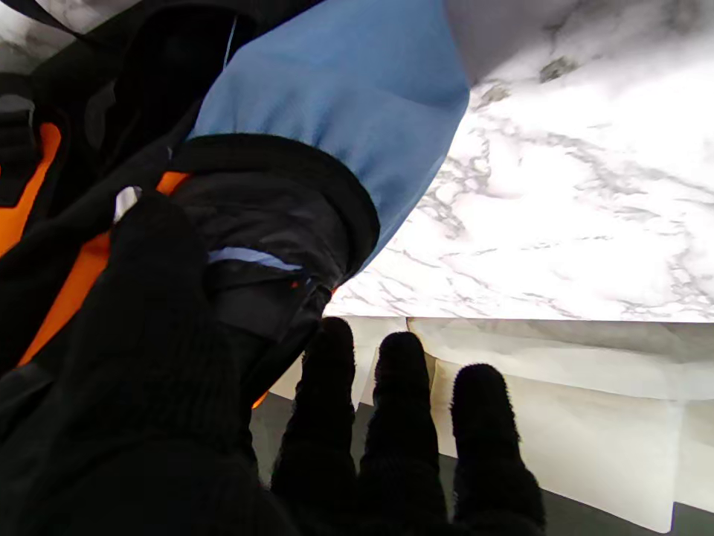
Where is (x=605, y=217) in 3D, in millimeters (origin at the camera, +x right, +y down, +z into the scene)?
(143, -29, 260)

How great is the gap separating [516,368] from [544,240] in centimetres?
37.5

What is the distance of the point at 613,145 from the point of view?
0.21 m

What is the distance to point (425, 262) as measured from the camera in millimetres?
372

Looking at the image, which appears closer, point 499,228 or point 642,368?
point 499,228

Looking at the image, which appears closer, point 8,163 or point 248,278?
point 248,278

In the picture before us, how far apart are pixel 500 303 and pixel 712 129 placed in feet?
0.78

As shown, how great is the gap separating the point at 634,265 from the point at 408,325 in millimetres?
469

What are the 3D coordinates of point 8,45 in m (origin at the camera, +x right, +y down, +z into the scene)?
(-0.217, -0.140, 0.230)

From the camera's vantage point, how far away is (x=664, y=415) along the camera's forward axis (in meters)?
0.52

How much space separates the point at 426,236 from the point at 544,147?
4.79 inches

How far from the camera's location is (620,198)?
241 mm

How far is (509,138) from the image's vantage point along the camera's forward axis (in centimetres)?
21.9

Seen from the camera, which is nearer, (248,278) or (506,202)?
(248,278)

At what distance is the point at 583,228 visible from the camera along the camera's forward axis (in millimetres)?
274

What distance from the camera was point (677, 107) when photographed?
0.18 meters

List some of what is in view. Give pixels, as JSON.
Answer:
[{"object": "dark folded umbrella", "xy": [266, 239]}]

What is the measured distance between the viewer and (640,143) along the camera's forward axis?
0.673 feet
